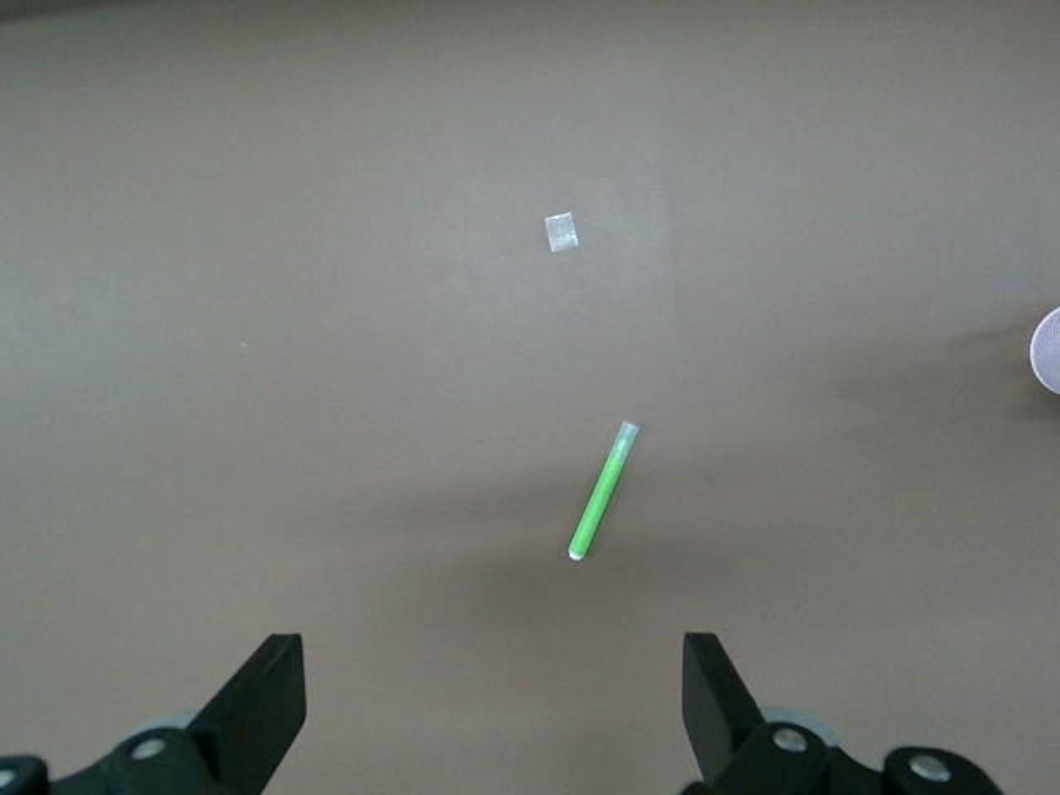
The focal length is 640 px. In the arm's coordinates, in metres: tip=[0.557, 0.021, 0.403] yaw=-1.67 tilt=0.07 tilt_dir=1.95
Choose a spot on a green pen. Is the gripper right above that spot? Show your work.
Green pen: at (613, 467)
Going straight down, the gripper lands at: (554, 418)
Error right in the image ≈ 0.053 m
Error up in the image ≈ -0.044 m
Image right, in the arm's axes = (cos(yaw), sin(yaw)) = (cos(-1.67), sin(-1.67)) = (-0.099, -0.995)
Image up, in the arm's axes = (-sin(yaw), cos(yaw)) = (0.995, -0.099)
Move = error right × image right + error up × image up = 0.053 × (-0.099, -0.995) + (-0.044) × (0.995, -0.099) = (-0.049, -0.048) m
New position = tip + move = (0.557, 0.021) + (-0.049, -0.048) = (0.508, -0.027) m
Length of the move = √((-0.049)² + (-0.048)²) = 0.069 m
Lined up (within 0.02 m)? 0.069 ≥ 0.02, so no
